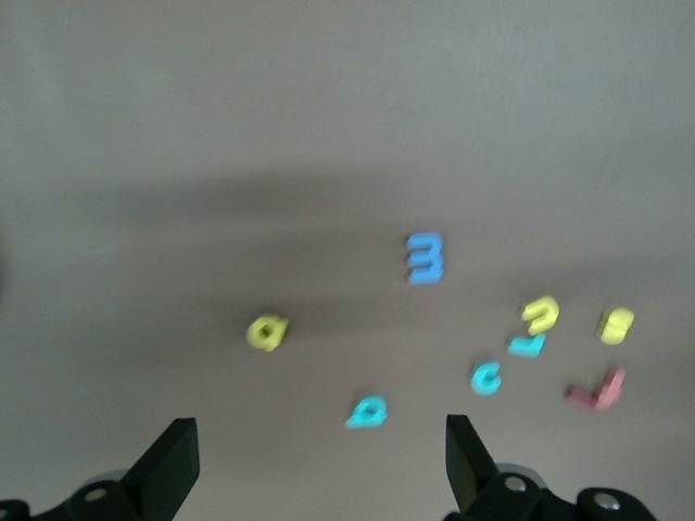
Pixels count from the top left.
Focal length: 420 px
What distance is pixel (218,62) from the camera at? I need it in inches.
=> About 11.2 inches
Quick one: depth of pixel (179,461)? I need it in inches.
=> About 5.3 inches
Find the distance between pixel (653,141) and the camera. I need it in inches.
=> About 11.6 inches
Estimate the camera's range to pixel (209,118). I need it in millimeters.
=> About 295 millimeters
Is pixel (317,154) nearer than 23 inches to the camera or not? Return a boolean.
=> True
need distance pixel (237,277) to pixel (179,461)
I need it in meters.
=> About 0.207 meters
